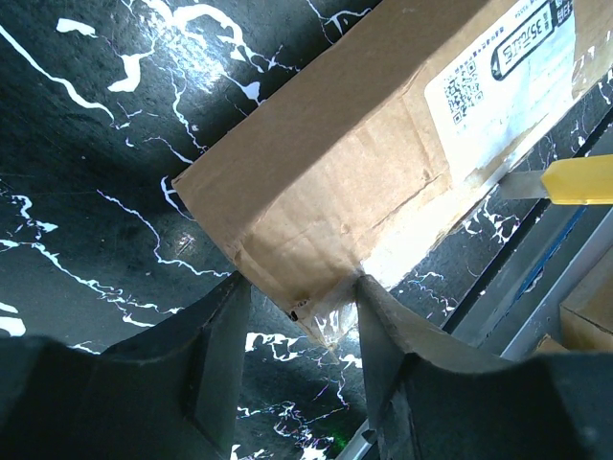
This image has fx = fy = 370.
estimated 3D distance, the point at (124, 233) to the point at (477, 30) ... 15.7 centimeters
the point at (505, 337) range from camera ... 41.2 centimeters
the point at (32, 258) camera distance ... 14.6 centimeters
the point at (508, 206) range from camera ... 31.4 centimeters
